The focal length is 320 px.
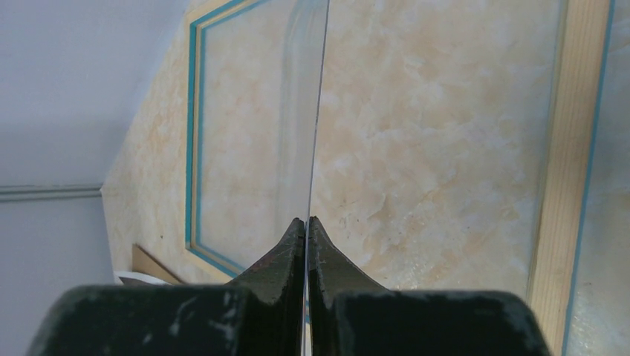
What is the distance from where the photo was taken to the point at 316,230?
12.4cm

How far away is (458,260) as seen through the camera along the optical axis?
20.5cm

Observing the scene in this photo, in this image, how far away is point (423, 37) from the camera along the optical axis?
0.713 feet

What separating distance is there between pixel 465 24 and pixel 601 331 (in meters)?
0.183

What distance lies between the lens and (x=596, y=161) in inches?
6.12

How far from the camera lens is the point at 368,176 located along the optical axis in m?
0.252

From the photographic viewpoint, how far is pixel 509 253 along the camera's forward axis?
18.4 cm

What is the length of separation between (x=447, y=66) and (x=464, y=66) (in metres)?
0.011

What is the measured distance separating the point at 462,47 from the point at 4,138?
0.822 metres

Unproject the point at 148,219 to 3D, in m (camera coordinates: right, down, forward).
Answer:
(-0.320, 0.075, 0.611)

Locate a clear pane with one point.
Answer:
(304, 90)

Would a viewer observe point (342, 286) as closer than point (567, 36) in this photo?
Yes

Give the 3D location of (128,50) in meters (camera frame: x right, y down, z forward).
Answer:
(-0.314, -0.218, 0.534)

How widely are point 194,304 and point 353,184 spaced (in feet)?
0.771

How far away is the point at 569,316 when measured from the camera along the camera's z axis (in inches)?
6.46

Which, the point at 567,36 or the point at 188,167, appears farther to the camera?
the point at 188,167

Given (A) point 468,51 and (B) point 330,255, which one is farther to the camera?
(A) point 468,51

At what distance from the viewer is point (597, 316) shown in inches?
6.17
